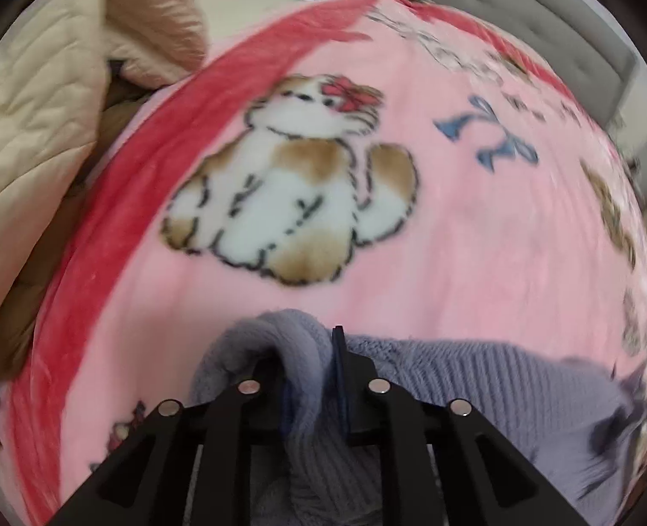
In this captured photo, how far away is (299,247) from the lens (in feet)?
0.534

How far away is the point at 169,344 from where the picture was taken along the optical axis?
13.4cm

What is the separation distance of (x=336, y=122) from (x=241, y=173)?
9.7cm

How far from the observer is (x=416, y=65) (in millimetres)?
300

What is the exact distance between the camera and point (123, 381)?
0.398 feet

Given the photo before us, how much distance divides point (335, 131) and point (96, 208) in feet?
0.722

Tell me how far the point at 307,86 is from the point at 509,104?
36.1 centimetres

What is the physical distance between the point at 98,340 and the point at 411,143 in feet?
0.978

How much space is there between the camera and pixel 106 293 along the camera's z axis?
14.0 centimetres

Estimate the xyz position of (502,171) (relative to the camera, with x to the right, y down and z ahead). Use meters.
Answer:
(0.187, -0.098, 0.218)

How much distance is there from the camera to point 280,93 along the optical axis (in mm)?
224

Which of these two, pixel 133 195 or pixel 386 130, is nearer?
pixel 133 195

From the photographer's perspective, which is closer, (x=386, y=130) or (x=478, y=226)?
(x=478, y=226)

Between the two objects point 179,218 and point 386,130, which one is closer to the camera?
point 179,218

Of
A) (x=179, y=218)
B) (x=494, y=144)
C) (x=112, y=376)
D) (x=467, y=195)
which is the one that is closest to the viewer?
(x=112, y=376)

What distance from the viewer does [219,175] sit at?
18.2 centimetres

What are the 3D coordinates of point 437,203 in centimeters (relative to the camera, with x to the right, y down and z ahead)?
(8.9, -4.7, 19.0)

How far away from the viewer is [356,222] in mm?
175

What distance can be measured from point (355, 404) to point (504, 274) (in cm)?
17.3

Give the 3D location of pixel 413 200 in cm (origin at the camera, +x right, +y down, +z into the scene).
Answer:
(6.8, -4.8, 18.8)

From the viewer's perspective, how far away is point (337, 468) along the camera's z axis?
8.7 cm

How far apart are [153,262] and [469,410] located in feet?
0.627

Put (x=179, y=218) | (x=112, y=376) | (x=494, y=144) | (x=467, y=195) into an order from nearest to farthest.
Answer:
(x=112, y=376) → (x=179, y=218) → (x=467, y=195) → (x=494, y=144)
